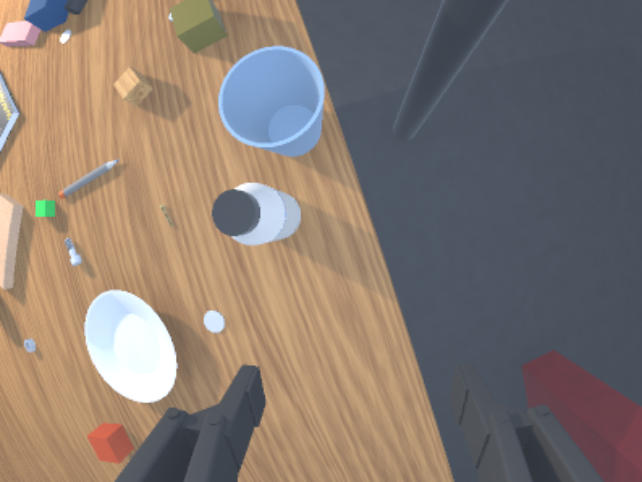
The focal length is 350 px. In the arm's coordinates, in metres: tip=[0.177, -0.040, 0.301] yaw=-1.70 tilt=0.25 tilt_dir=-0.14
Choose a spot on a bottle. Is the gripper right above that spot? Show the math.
Bottle: at (246, 212)
Going straight down, the gripper lands at: (356, 286)
Gap right in the picture ~ -0.069 m
Gap up in the picture ~ 0.072 m
Picture right, in the arm's axes = (cos(yaw), sin(yaw)) = (cos(-1.70), sin(-1.70)) = (-0.129, -0.992)
Picture up, in the arm's axes = (-sin(yaw), cos(yaw)) = (0.992, -0.129)
Move = gap right * picture right + gap up * picture up = -0.069 * (-0.129, -0.992) + 0.072 * (0.992, -0.129) = (0.080, 0.059) m
New position = tip + move = (0.177, -0.040) + (0.080, 0.059) = (0.257, 0.019) m
Distance to move = sqrt(0.080**2 + 0.059**2) = 0.099 m
Lined up (within 0.02 m)? 0.099 >= 0.02, so no
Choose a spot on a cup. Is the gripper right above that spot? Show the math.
Cup: at (274, 101)
Going straight down, the gripper lands at: (356, 286)
Gap right in the picture ~ -0.078 m
Gap up in the picture ~ 0.183 m
Picture right, in the arm's axes = (cos(yaw), sin(yaw)) = (cos(-1.70), sin(-1.70)) = (-0.129, -0.992)
Picture up, in the arm's axes = (-sin(yaw), cos(yaw)) = (0.992, -0.129)
Move = gap right * picture right + gap up * picture up = -0.078 * (-0.129, -0.992) + 0.183 * (0.992, -0.129) = (0.192, 0.054) m
New position = tip + move = (0.177, -0.040) + (0.192, 0.054) = (0.369, 0.014) m
Distance to move = sqrt(0.192**2 + 0.054**2) = 0.199 m
Lined up (within 0.02 m)? 0.199 >= 0.02, so no
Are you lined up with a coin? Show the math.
Coin: at (214, 321)
Going straight down, the gripper lands at: (356, 286)
Gap right in the picture ~ -0.153 m
Gap up in the picture ~ -0.040 m
Picture right, in the arm's axes = (cos(yaw), sin(yaw)) = (cos(-1.70), sin(-1.70)) = (-0.129, -0.992)
Picture up, in the arm's axes = (-sin(yaw), cos(yaw)) = (0.992, -0.129)
Move = gap right * picture right + gap up * picture up = -0.153 * (-0.129, -0.992) + (-0.040) * (0.992, -0.129) = (-0.020, 0.157) m
New position = tip + move = (0.177, -0.040) + (-0.020, 0.157) = (0.157, 0.117) m
Distance to move = sqrt((-0.020)**2 + 0.157**2) = 0.158 m
Lined up (within 0.02 m)? 0.158 >= 0.02, so no
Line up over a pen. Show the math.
Pen: at (86, 178)
Going straight down, the gripper lands at: (356, 286)
Gap right in the picture ~ -0.328 m
Gap up in the picture ~ 0.121 m
Picture right, in the arm's axes = (cos(yaw), sin(yaw)) = (cos(-1.70), sin(-1.70)) = (-0.129, -0.992)
Picture up, in the arm's axes = (-sin(yaw), cos(yaw)) = (0.992, -0.129)
Move = gap right * picture right + gap up * picture up = -0.328 * (-0.129, -0.992) + 0.121 * (0.992, -0.129) = (0.162, 0.310) m
New position = tip + move = (0.177, -0.040) + (0.162, 0.310) = (0.339, 0.270) m
Distance to move = sqrt(0.162**2 + 0.310**2) = 0.350 m
Lined up to begin with (within 0.02 m)? 0.350 >= 0.02, so no
